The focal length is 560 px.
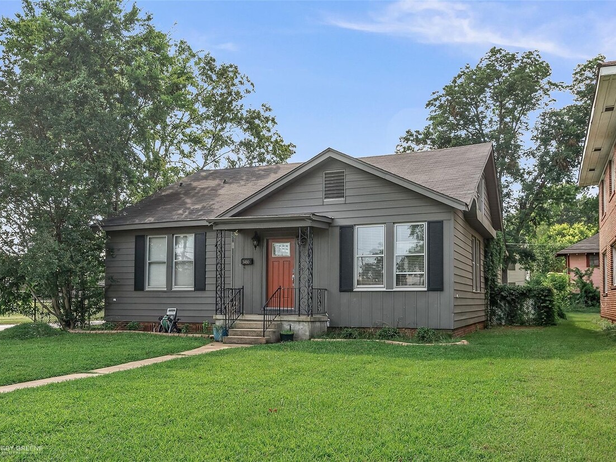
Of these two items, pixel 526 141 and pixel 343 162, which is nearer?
pixel 343 162

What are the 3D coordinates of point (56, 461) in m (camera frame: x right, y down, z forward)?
(-1.85, 1.70, 4.10)

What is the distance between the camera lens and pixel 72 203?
15.0 meters

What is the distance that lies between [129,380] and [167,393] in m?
1.10

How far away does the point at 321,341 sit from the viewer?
11.4 metres

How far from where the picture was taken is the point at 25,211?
49.5ft

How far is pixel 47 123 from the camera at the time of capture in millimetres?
15130

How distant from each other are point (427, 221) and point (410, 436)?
26.8ft

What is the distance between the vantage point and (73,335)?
13.8 m

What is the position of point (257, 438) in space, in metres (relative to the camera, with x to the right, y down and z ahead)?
(-0.41, 1.70, 4.56)

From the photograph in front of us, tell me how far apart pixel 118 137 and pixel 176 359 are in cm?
929

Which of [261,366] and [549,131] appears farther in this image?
[549,131]

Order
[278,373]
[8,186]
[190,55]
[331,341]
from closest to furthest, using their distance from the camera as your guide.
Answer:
[278,373], [331,341], [8,186], [190,55]

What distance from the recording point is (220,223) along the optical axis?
13.4 m

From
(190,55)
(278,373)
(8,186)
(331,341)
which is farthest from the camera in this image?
(190,55)

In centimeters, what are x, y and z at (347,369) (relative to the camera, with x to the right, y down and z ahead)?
(55, 194, 778)

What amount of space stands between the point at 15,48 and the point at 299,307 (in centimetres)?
1269

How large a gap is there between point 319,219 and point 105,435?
8462 mm

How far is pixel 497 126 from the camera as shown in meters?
29.3

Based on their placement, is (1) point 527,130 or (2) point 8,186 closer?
(2) point 8,186

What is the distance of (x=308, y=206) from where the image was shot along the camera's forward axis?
1374 cm

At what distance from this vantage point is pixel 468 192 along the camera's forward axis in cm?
1236

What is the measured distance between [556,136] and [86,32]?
73.0ft
